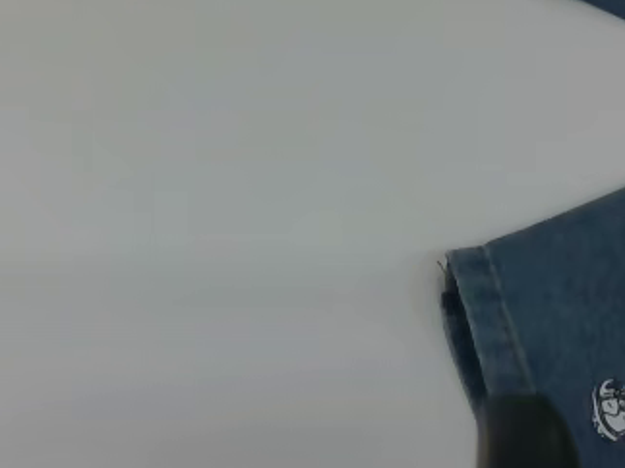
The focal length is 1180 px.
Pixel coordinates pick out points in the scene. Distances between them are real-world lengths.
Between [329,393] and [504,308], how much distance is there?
0.080 m

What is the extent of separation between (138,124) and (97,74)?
0.122 feet

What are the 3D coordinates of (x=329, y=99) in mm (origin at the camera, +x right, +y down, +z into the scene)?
(8, -64, 557)

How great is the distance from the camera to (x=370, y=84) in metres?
0.564

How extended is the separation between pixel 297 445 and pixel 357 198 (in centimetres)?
12.0

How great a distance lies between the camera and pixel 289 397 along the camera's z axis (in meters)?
0.474

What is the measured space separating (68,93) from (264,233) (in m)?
0.120

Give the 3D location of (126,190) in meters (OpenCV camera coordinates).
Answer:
(-0.082, -0.019, 0.525)

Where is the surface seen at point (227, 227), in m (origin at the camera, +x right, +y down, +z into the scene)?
(-0.037, -0.003, 0.516)

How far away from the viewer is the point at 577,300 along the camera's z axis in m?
0.492

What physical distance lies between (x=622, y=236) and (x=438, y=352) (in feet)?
0.320

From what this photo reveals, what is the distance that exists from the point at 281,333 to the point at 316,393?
30 mm

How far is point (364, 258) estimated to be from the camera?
509mm

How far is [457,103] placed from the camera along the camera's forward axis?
22.00 inches

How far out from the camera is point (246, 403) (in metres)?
0.472

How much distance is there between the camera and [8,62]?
56.4 centimetres

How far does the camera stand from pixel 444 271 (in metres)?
0.506

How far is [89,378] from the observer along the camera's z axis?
475 millimetres
